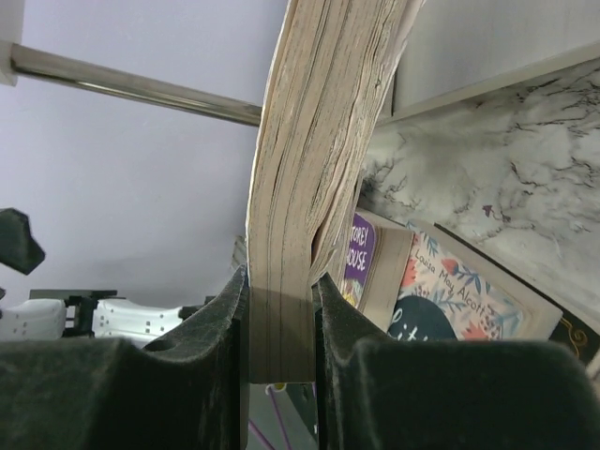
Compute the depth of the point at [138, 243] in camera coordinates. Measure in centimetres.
71.8 centimetres
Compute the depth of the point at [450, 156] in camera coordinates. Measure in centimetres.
31.2 centimetres
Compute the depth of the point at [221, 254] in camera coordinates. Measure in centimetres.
79.8 centimetres
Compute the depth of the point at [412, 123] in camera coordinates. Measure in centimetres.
35.8 centimetres
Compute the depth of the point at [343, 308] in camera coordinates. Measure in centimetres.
9.9 centimetres
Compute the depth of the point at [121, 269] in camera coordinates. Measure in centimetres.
71.9 centimetres
